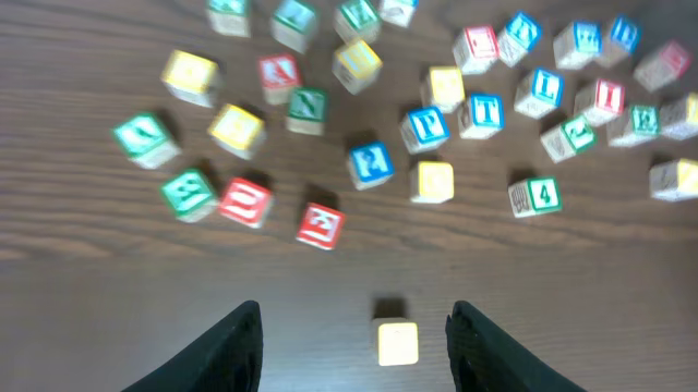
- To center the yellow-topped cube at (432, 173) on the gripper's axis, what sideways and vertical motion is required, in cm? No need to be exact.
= right by 7, then down by 4
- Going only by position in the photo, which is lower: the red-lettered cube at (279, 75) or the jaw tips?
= The jaw tips.
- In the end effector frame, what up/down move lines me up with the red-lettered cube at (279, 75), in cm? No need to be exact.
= up by 3
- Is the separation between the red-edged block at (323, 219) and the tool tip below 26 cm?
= Yes.
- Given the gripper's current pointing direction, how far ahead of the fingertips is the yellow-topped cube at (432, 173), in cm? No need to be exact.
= 21
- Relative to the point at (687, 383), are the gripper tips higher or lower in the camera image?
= Higher.
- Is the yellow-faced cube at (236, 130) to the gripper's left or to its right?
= left
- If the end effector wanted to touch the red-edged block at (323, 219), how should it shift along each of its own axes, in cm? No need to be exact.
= left by 2, then down by 7, then forward by 18
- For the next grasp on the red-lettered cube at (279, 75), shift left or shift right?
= left
